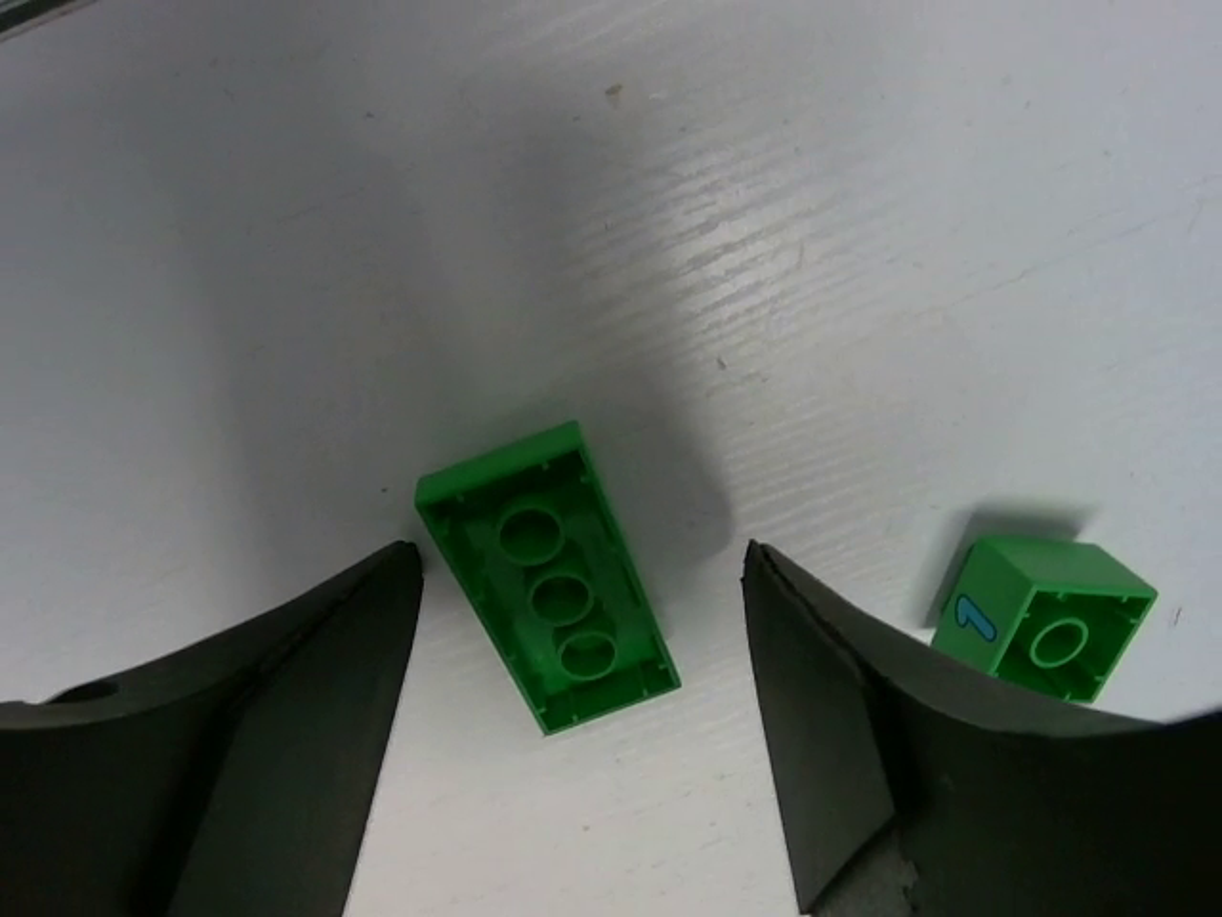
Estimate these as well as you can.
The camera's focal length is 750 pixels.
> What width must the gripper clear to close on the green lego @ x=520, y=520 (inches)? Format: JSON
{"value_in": 1.2}
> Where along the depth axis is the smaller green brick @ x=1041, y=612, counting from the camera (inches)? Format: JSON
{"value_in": 6.3}
